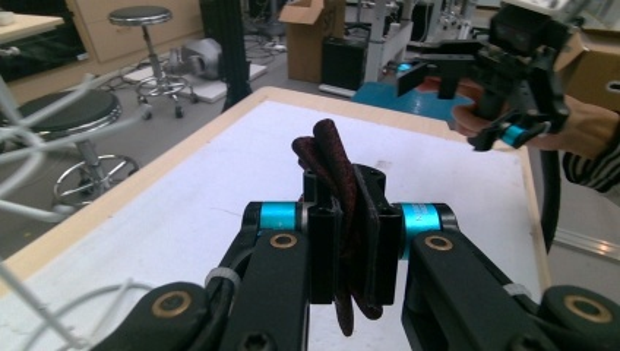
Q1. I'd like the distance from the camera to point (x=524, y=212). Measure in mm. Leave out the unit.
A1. 435

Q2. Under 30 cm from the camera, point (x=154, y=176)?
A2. no

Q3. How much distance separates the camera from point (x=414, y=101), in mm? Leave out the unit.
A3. 1689

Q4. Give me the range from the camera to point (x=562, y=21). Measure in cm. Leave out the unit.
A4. 24.9

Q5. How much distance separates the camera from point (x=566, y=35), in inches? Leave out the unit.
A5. 10.1

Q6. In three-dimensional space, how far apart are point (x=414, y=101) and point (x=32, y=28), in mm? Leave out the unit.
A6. 1682

